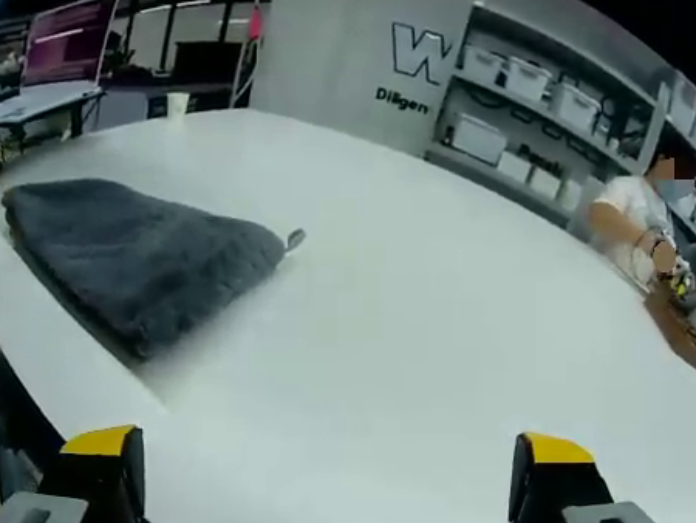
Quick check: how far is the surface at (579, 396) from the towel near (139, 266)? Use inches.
about 19.0 in
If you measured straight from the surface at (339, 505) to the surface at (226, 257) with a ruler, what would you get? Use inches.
about 8.4 in
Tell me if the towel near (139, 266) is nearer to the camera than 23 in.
yes
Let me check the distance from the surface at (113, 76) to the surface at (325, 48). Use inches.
about 75.5 in
